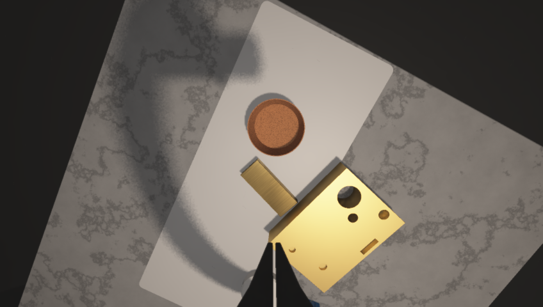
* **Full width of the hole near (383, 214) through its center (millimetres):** 20mm
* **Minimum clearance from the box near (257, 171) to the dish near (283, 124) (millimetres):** 24mm
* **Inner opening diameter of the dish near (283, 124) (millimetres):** 99mm
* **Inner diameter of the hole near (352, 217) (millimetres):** 19mm
